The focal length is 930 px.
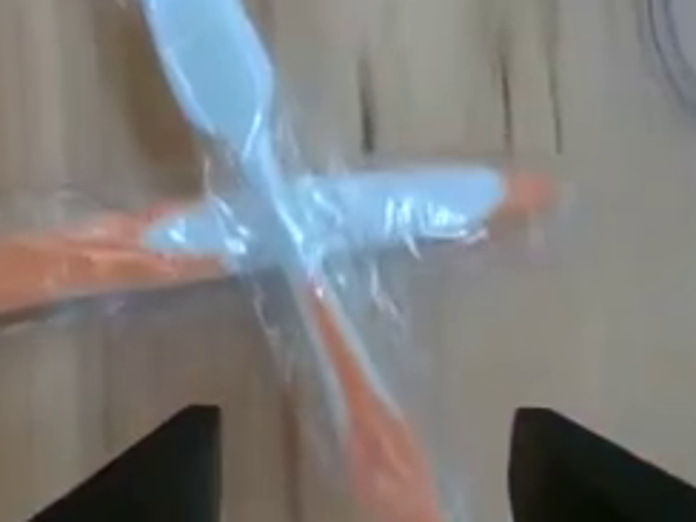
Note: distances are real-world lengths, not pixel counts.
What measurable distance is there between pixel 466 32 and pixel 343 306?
5.2cm

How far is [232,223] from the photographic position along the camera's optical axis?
0.146m

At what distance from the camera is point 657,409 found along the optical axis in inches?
6.86

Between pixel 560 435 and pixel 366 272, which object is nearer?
pixel 560 435

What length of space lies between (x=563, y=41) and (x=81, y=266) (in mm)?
93

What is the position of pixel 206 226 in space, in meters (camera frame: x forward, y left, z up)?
(0.145, 0.022, 0.005)

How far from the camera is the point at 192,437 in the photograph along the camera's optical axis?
9.3 cm

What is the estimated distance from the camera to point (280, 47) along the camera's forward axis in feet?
0.493

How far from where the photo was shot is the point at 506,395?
0.163 meters

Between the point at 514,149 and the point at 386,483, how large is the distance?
62 millimetres

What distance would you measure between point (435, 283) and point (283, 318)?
0.027 meters

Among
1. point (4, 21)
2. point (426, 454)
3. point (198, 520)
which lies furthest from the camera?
point (426, 454)

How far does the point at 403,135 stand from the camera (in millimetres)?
158

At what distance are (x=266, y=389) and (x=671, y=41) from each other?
0.328 feet

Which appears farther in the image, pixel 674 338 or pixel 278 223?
pixel 674 338

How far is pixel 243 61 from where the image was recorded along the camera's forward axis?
5.56 inches

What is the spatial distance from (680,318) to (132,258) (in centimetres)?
10.2

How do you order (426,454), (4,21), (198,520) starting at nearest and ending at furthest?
(198,520)
(4,21)
(426,454)

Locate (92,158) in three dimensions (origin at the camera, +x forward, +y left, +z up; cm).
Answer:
(13.9, 3.9, 1.6)

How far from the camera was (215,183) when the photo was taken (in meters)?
0.145

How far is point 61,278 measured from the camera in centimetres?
13.7

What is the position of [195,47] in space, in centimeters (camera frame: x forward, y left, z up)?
(14.0, 2.3, 3.2)

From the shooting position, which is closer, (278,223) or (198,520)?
(198,520)
